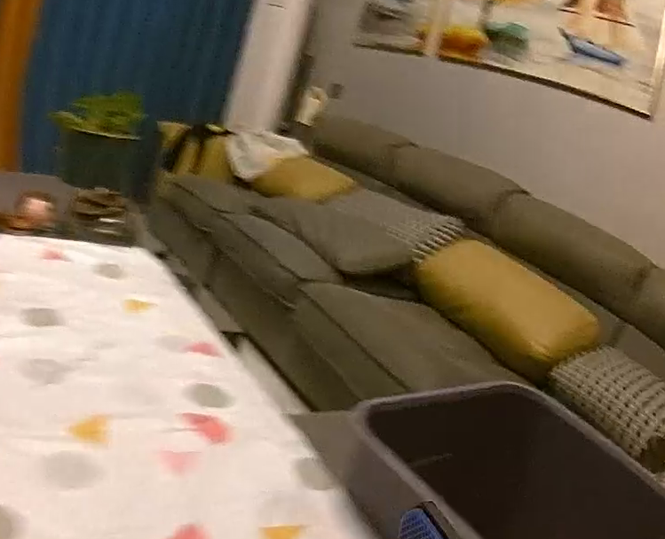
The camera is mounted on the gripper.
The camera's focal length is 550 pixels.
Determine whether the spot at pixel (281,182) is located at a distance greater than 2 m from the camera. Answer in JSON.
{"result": true}
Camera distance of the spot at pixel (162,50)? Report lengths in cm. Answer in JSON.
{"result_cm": 312.4}
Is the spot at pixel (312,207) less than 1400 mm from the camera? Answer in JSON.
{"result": false}
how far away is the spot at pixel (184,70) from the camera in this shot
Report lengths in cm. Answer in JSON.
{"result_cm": 325.6}
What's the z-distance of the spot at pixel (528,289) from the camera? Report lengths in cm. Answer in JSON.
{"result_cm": 173.1}
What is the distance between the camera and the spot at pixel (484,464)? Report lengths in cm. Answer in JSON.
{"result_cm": 46.1}
